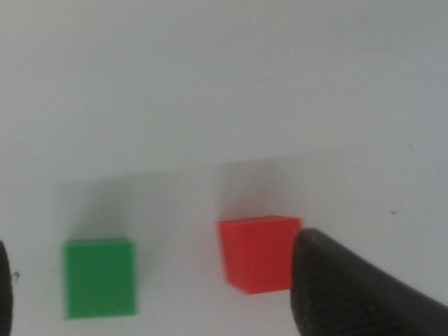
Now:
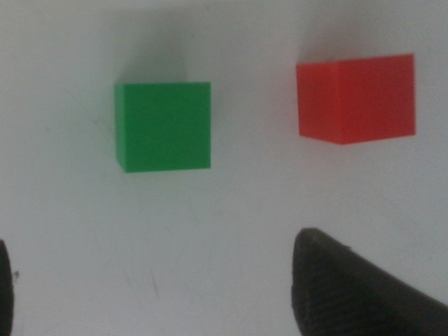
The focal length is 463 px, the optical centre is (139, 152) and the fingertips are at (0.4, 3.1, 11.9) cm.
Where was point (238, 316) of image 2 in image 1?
out of view
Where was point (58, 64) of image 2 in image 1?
[20, 226]
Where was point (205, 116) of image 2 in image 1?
[131, 270]
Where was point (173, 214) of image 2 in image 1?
out of view
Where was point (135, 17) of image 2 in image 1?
[82, 188]
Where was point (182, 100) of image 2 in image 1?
[112, 258]
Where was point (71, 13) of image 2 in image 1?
[31, 187]
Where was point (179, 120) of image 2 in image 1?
[110, 274]
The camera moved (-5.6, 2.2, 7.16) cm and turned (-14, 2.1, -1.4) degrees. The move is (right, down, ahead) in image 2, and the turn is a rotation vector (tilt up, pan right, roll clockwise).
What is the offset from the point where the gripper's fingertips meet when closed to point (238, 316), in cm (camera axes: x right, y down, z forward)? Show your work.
Same point in image 1: out of view, so can't triangulate
Depth by eye ≈ 32.3 cm
Right of the camera = (x - centre x) * depth / focal length = (238 - 139) * 32.3 / 463 = 6.9 cm
Down from the camera = (y - centre y) * depth / focal length = (316 - 152) * 32.3 / 463 = 11.4 cm
From the fingertips = (right, down, depth) - fingertips = (6.9, 11.4, 32.3) - (0.4, 3.1, 11.9) = (6.5, 8.3, 20.4) cm
Is that point where the fingertips would close? no
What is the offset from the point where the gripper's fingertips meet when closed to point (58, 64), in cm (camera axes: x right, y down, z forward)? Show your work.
Same point in image 1: (20, 226)
Lens distortion: small
With the camera's turn undone = (20, 226) rotated by (14, -2.1, 1.4) degrees = (2, 109)
Parallax in x = 2 - 58 = -56 px
Pixels from centre = 2 - 139 = -137 px
Depth = (focal length * move right - pixels from centre * move ahead) / parallax = (463 * (-5.6) - (-137) * 7.16) / (-56) = (-2592.8 - (-980.92)) / (-56) = -1611.88 / (-56) = 28.8 cm
Right of the camera = (x - centre x) * depth / focal length = (58 - 139) * 28.8 / 463 = -5.0 cm
Down from the camera = (y - centre y) * depth / focal length = (64 - 152) * 28.8 / 463 = -5.5 cm
From the fingertips = (right, down, depth) - fingertips = (-5.0, -5.5, 28.8) - (0.4, 3.1, 11.9) = (-5.4, -8.6, 16.9) cm
Is that point where the fingertips would close? no
